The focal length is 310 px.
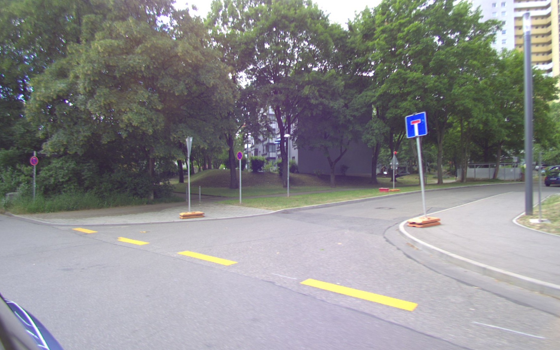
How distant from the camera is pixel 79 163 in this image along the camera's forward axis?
59.3 ft

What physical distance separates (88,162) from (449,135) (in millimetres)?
45286

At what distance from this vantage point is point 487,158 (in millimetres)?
42226

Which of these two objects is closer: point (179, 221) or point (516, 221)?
point (516, 221)

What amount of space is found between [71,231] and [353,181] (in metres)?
37.5

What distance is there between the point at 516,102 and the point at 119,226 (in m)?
47.0

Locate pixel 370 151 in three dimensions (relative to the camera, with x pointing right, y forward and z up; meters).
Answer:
(13.64, 46.68, 3.48)

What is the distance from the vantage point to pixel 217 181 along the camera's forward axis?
38.5 meters

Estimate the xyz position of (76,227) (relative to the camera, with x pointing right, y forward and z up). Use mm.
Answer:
(-6584, 10051, -1653)

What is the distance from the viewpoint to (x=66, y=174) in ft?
54.7

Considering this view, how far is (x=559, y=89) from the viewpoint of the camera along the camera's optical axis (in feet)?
108

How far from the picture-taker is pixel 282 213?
12.7 m

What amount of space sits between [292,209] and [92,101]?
1020cm

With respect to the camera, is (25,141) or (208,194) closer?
(25,141)

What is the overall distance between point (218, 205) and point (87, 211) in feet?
19.9

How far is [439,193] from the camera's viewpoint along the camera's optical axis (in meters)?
22.2

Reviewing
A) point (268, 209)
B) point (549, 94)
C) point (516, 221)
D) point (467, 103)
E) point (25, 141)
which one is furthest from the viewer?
point (549, 94)

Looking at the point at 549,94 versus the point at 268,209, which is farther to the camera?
the point at 549,94

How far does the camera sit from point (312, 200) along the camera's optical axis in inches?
710

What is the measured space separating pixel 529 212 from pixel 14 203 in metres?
20.8

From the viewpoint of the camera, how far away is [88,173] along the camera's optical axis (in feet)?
54.2

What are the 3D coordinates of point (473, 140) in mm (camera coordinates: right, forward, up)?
(26873, 42841, 4682)

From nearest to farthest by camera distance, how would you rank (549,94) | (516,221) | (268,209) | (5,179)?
1. (516,221)
2. (268,209)
3. (5,179)
4. (549,94)
